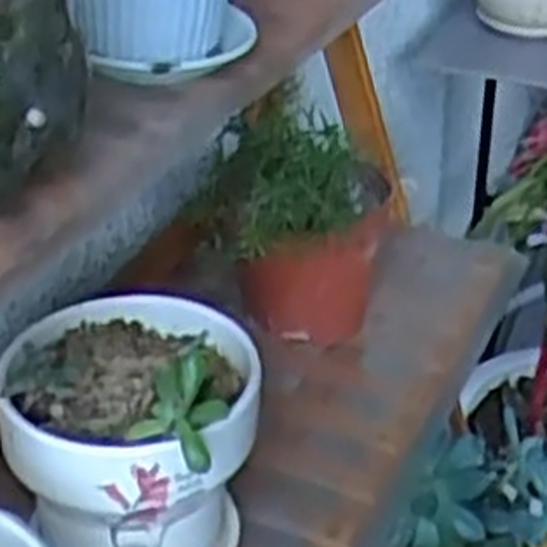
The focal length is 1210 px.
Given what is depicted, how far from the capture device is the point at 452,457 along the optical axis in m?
0.881

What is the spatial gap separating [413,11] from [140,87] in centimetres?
77.6

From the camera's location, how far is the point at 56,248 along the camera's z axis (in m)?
0.503

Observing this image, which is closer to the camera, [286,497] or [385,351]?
[286,497]

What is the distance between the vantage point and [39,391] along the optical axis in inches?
22.88

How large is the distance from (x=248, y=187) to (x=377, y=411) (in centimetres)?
18.1

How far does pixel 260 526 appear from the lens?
689 millimetres

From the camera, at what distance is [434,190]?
168.6cm

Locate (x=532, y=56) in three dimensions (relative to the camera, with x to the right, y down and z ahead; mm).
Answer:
(278, -232, 1276)

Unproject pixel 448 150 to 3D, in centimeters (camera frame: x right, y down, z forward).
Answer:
(23.7, -16.6, 163.0)

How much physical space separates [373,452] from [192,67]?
10.71 inches

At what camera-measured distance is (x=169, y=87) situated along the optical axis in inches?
24.80

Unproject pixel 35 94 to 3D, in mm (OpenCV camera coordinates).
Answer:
(-95, -72, 488)

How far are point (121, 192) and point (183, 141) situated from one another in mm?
55

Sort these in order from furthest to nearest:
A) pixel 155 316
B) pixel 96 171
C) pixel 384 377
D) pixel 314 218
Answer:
pixel 384 377 → pixel 314 218 → pixel 155 316 → pixel 96 171

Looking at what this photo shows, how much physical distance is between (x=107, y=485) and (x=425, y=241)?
44.4 centimetres

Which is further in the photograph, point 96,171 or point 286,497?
point 286,497

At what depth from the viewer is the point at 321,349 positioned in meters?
0.832

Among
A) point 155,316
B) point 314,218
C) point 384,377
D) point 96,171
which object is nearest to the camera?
point 96,171

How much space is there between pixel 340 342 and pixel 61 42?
0.395m

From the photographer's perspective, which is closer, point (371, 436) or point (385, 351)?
point (371, 436)

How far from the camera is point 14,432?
57.8cm

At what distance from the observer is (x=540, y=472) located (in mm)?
901
